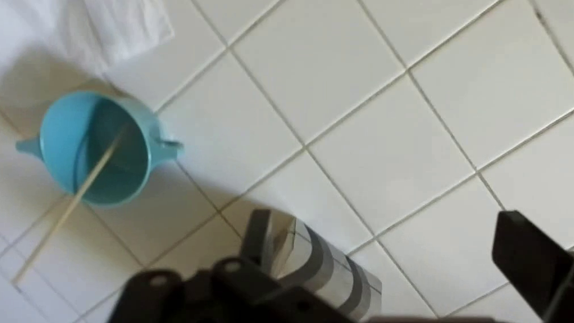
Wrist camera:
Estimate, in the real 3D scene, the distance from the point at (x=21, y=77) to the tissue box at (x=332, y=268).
The real-world distance between the point at (x=21, y=77) and the tissue box at (x=332, y=268) is approximately 337 mm.

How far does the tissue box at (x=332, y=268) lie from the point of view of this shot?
The picture puts the tissue box at (x=332, y=268) at a depth of 371 mm.

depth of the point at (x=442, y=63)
The distance between the lens and the point at (x=442, y=63) is 350 mm.

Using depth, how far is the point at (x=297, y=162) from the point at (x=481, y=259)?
A straight line from the point at (x=297, y=162) to the point at (x=481, y=259) would be 200 mm long.

